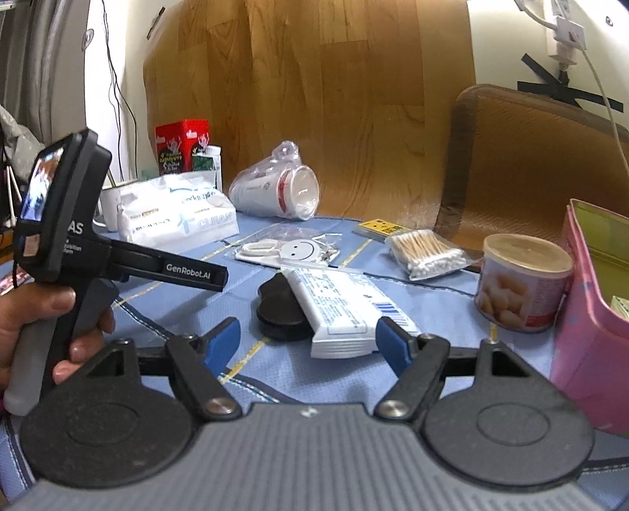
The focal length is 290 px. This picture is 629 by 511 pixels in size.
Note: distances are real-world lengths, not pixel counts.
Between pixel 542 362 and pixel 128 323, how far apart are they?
0.32 metres

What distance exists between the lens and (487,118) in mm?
342

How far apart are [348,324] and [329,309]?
1.8 cm

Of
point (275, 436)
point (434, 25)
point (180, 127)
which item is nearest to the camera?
point (275, 436)

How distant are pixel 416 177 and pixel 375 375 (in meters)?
0.38

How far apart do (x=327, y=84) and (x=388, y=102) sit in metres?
0.11

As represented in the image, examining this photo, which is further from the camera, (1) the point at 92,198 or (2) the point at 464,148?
(2) the point at 464,148

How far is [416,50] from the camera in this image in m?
0.36

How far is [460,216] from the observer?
40.1 cm

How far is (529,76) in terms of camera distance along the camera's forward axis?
297 mm

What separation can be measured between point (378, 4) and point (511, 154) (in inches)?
12.78

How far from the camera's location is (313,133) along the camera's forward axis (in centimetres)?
50.6

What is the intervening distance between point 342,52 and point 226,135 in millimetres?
303

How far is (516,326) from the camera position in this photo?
0.574ft

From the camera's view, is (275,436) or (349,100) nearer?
(275,436)

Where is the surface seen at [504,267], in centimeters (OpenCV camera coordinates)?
(14.5, 1.2, 18.0)

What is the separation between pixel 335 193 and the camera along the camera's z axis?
515mm

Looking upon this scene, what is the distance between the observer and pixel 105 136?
675 mm

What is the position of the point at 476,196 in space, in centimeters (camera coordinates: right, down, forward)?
(25.5, -8.3, 38.3)

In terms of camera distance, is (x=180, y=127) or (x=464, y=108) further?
(x=180, y=127)

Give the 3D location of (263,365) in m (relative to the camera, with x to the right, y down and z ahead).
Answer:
(-0.027, 0.072, 0.175)

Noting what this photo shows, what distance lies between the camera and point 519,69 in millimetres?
302

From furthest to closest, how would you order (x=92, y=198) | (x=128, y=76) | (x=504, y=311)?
(x=128, y=76), (x=504, y=311), (x=92, y=198)
